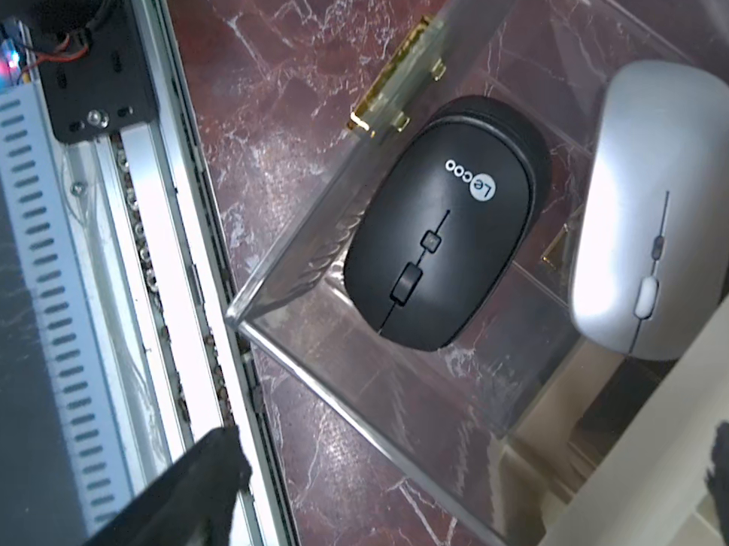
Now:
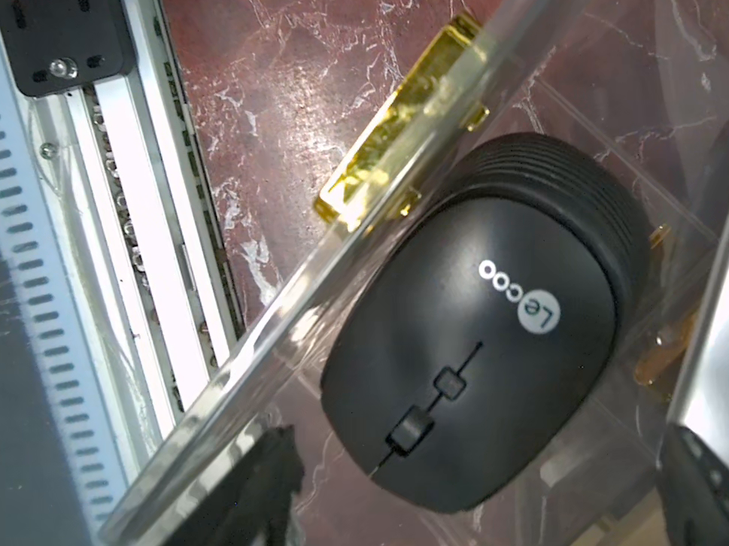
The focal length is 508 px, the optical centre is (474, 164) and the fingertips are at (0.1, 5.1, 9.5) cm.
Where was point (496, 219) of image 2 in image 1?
[455, 135]
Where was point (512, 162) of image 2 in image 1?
[461, 106]
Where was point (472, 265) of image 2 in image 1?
[441, 164]
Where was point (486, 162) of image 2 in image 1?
[446, 108]
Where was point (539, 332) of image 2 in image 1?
[483, 200]
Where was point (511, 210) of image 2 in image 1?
[463, 129]
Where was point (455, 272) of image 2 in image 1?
[430, 170]
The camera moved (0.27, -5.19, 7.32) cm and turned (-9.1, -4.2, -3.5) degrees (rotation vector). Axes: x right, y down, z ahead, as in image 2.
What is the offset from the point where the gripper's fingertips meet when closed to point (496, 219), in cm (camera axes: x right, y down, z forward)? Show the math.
In image 1: (455, 135)
Lens distortion: small
Without the rotation = (455, 135) rotated by (9.1, 4.2, 3.5) degrees = (497, 53)
Parallax in y = 53 - 219 = -166 px
Pixels from centre = 53 - 164 = -111 px
Depth = (focal length * move down - pixels from centre * move ahead) / parallax = (508 * (-5.19) - (-111) * 7.32) / (-166) = (-2636.52 - (-812.52)) / (-166) = -1824 / (-166) = 11.0 cm
Right of the camera = (x - centre x) * depth / focal length = (496 - 474) * 11.0 / 508 = 0.5 cm
Down from the camera = (y - centre y) * depth / focal length = (219 - 164) * 11.0 / 508 = 1.2 cm
From the fingertips = (right, down, depth) - fingertips = (0.5, 1.2, 11.0) - (0.1, 5.1, 9.5) = (0.4, -3.9, 1.5) cm
Would the fingertips close on that exact spot? no
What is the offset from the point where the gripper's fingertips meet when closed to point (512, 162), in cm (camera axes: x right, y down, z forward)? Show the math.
In image 1: (461, 106)
Lens distortion: small
Without the rotation = (461, 106) rotated by (9.1, 4.2, 3.5) degrees = (505, 22)
Parallax in y = 22 - 162 = -140 px
Pixels from centre = 22 - 164 = -142 px
Depth = (focal length * move down - pixels from centre * move ahead) / parallax = (508 * (-5.19) - (-142) * 7.32) / (-140) = (-2636.52 - (-1039.44)) / (-140) = -1597.08 / (-140) = 11.4 cm
Right of the camera = (x - centre x) * depth / focal length = (512 - 474) * 11.4 / 508 = 0.9 cm
Down from the camera = (y - centre y) * depth / focal length = (162 - 164) * 11.4 / 508 = 0.0 cm
From the fingertips = (right, down, depth) - fingertips = (0.9, 0.0, 11.4) - (0.1, 5.1, 9.5) = (0.8, -5.1, 1.9) cm
Would the fingertips close on that exact spot? no
